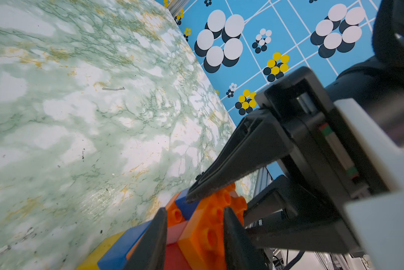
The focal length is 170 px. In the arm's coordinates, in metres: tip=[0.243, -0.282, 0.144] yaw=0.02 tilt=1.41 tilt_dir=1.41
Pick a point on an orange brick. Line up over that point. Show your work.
Orange brick: pixel (209, 239)
Going straight down, the gripper lands at: (123, 244)
Offset right in the image: about 0.009 m
Offset up in the image: about -0.009 m, after correcting for the viewing angle (in raw pixels, the point is above the landing spot)
Image right, in the arm's axes = (cos(yaw), sin(yaw)) = (cos(0.02), sin(0.02)) = (1.000, 0.020)
Image up, in the arm's axes = (-sin(yaw), cos(yaw)) = (-0.020, 1.000)
Move = offset right * image right + offset up * image up = 0.009 * (1.000, 0.020) + (-0.009) * (-0.020, 1.000) = (0.009, -0.009) m
Target = tip + move = (0.243, -0.282) + (0.009, -0.009) = (0.252, -0.291) m
Distance to move = sqrt(0.009^2 + (-0.009)^2) = 0.013 m
Lined up already (within 0.02 m)? 0.013 < 0.02, so yes
